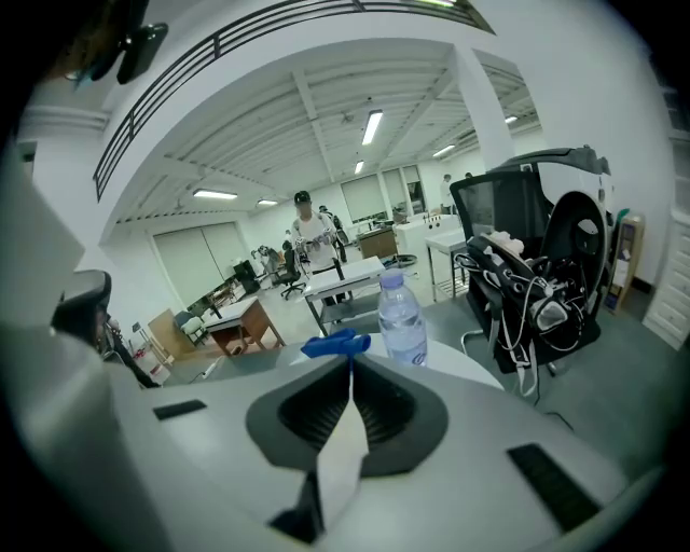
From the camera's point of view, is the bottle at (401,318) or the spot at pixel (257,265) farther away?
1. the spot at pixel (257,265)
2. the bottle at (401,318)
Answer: 1
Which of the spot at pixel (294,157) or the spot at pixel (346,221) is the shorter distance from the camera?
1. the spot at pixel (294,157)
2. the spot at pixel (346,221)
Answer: 1
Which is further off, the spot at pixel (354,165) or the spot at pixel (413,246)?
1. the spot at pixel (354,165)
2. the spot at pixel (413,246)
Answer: 1
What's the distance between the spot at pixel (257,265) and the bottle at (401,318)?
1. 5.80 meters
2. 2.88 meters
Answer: 1
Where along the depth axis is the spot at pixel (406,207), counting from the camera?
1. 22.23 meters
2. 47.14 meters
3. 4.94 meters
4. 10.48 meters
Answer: 3
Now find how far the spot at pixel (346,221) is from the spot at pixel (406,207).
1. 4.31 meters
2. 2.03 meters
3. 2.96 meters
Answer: 2
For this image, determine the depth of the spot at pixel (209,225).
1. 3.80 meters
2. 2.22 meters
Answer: 1
